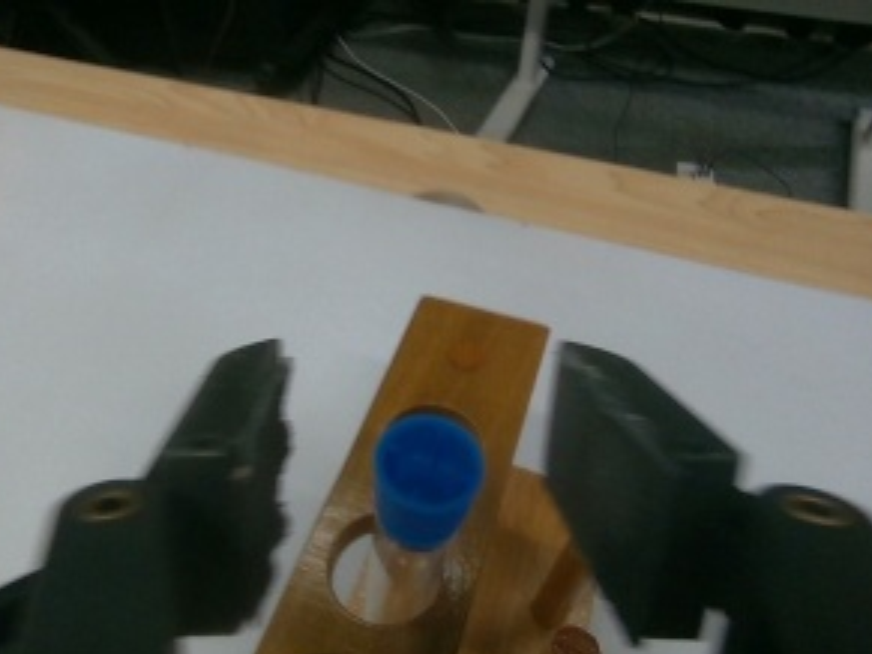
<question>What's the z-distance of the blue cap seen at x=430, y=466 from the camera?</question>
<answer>Around 97 millimetres</answer>
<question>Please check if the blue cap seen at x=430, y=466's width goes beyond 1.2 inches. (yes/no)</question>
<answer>No</answer>
